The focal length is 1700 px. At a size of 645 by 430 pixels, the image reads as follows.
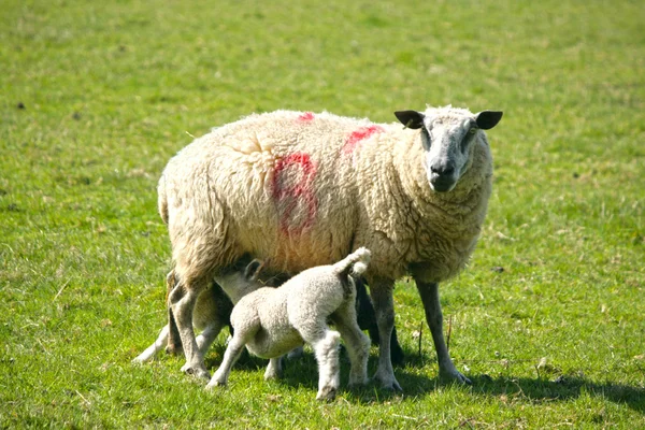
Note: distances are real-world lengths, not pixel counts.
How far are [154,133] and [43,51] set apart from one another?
29.1 ft

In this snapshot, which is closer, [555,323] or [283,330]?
[283,330]

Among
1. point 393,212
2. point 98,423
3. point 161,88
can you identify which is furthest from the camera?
point 161,88

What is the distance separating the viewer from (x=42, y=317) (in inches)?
576

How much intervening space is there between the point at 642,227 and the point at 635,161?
6.44 meters

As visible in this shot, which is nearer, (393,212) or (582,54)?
(393,212)

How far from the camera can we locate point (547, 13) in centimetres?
4969

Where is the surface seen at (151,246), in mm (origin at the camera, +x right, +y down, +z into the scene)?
(-1860, 344, 18484)

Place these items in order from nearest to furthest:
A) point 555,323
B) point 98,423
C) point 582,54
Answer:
point 98,423, point 555,323, point 582,54

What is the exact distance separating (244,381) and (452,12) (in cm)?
3589

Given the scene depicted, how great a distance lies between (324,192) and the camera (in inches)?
539

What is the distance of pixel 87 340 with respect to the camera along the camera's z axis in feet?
46.0

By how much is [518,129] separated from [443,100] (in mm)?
2894

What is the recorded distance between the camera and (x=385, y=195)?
1357cm

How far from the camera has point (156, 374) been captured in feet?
41.8

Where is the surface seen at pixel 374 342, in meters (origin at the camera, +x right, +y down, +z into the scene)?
(0.47, 1.14, 15.23)

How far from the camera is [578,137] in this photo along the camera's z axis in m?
30.0

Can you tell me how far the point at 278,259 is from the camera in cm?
1383

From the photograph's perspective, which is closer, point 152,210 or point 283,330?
point 283,330

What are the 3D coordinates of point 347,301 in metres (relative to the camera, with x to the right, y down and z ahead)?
(0.18, 0.62, 12.28)

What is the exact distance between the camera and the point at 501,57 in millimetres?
40594

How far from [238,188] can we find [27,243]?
15.5 feet

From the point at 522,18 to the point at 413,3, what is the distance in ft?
11.7
